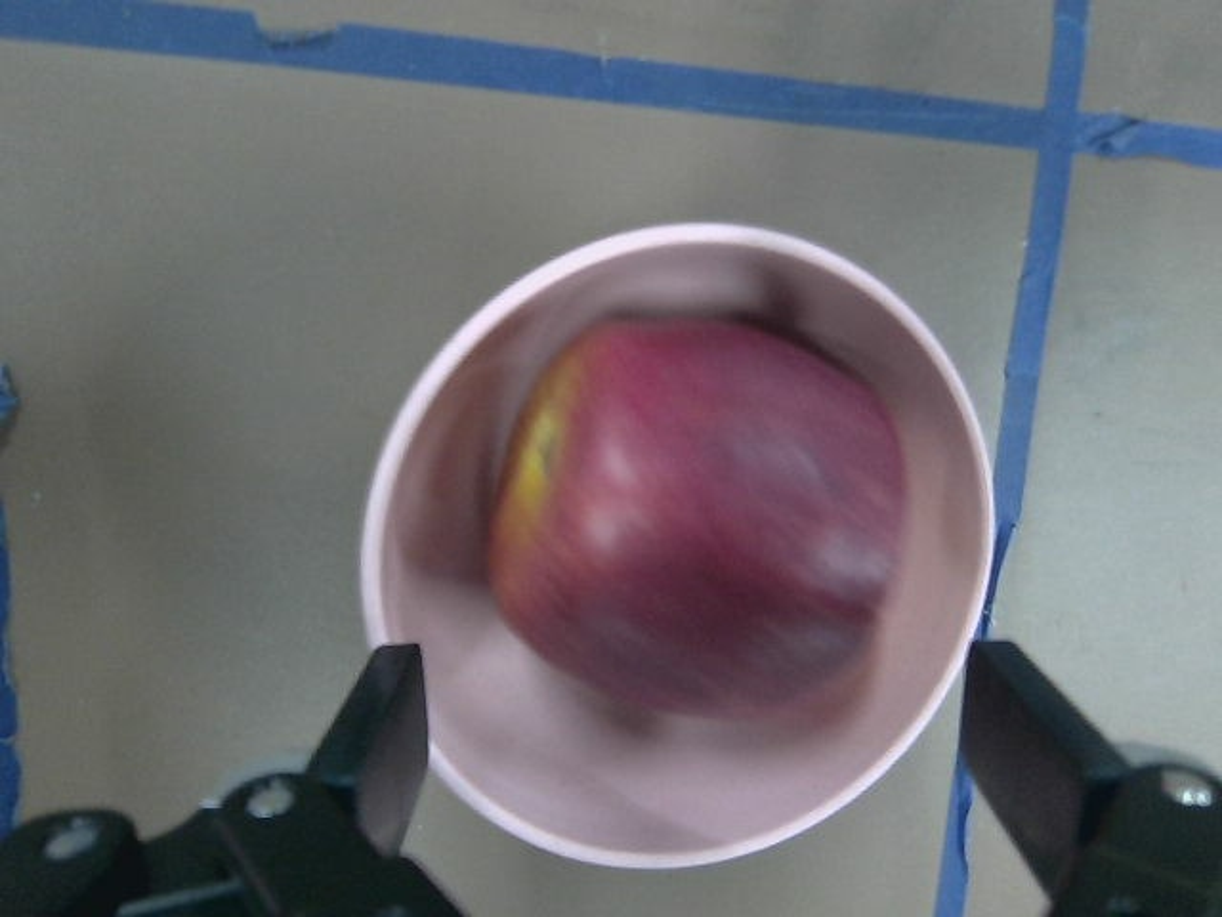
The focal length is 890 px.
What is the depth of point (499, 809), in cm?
16.5
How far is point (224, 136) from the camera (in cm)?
18.0
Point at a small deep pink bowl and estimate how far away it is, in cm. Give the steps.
Pixel: (592, 782)
Edges: (541, 266), (822, 820)
Apparent size = sqrt((822 - 541)^2 + (820 - 266)^2) = 621 px
Actual size: about 12.2 cm
Depth = focal length * actual size / apparent size = 890 * 12.2 / 621 = 17.5 cm
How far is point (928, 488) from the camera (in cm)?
18.4
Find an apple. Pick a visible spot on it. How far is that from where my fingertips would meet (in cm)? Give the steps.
Where the fingertips would meet: pixel (690, 672), depth: about 15.9 cm
Apple: pixel (694, 539), depth: about 14.9 cm
Ahead = object depth - fingertip depth = 14.9 - 15.9 = -1.0 cm
Right of the fingertips: about 0.0 cm
Down from the fingertips: about -2.5 cm
Straight-line distance = sqrt(ahead^2 + right^2 + down^2) = sqrt((-1.0)^2 + 0.0^2 + (-2.5)^2) = 2.7 cm
